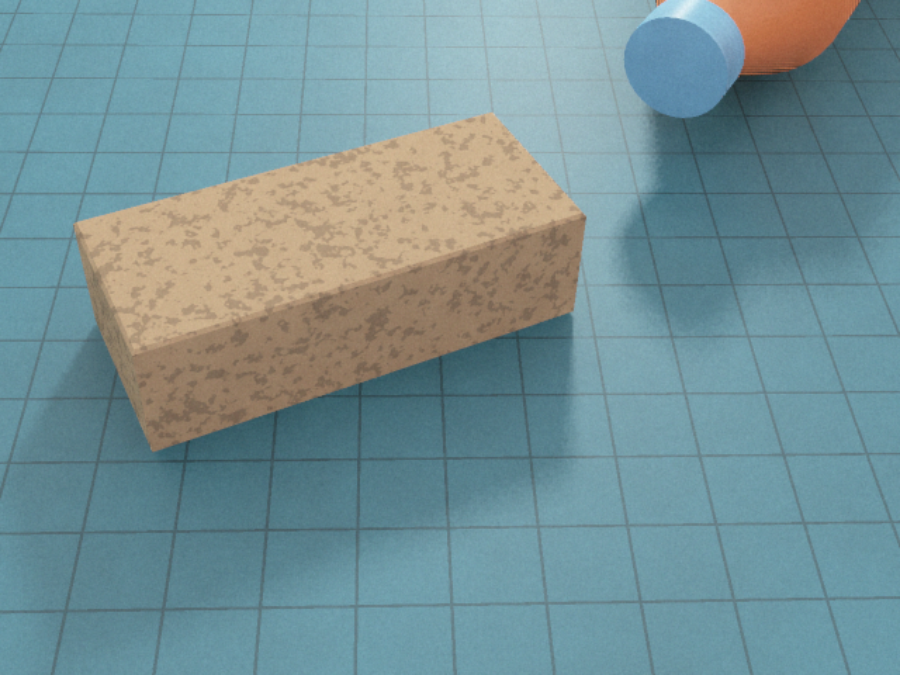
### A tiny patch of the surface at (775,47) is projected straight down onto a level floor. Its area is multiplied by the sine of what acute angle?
10 deg.

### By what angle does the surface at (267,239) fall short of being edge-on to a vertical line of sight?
90 deg.

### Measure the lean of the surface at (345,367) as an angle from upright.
0 deg.

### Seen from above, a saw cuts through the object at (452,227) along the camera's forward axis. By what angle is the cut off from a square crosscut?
27 deg.

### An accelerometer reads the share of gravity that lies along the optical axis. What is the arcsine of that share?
44 deg.

